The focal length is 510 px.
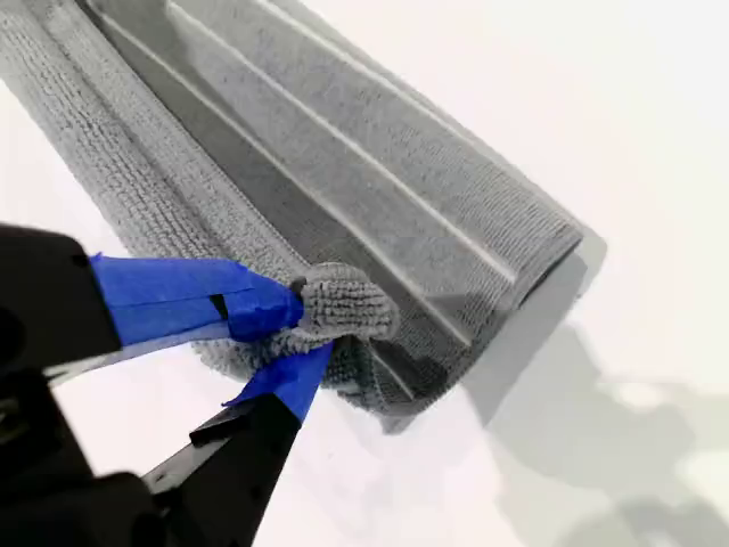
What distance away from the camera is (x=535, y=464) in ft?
0.556

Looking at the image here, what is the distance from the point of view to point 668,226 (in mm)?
156

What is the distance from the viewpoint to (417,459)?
0.191 meters

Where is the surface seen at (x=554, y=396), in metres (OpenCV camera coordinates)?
(0.060, 0.040, 0.167)

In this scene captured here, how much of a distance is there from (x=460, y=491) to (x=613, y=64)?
0.147 metres

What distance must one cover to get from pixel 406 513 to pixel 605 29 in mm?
175

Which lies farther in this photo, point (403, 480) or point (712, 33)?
point (403, 480)

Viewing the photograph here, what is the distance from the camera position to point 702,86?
5.66 inches

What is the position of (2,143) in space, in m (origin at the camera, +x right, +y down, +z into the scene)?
(-0.261, -0.093, 0.367)

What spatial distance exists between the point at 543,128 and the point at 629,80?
0.027 meters

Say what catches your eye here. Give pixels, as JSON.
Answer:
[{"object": "towel", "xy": [341, 160]}]

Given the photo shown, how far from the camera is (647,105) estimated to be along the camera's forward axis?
152mm

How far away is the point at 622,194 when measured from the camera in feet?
0.527

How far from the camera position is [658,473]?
152mm

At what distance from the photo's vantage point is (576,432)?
16.4 cm

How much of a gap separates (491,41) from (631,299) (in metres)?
0.094
